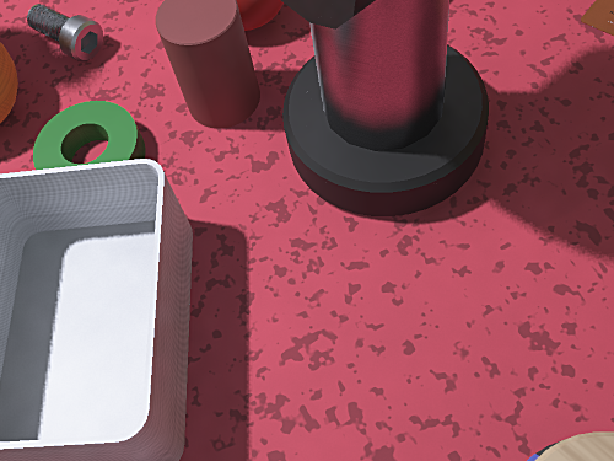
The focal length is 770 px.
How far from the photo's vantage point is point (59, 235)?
0.474 m

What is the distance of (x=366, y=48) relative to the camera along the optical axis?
0.364 metres

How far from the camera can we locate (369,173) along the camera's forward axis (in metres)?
0.432

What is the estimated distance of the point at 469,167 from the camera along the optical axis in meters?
0.447

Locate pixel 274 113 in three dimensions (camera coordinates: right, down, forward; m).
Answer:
(-0.021, -0.077, 0.505)

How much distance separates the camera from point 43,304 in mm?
452

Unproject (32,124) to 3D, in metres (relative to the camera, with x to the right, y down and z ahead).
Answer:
(-0.192, -0.074, 0.525)

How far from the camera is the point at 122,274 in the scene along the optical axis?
456mm

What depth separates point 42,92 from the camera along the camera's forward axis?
53.8 centimetres

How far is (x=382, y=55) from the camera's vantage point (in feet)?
1.211

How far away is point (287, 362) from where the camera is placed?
0.422 metres
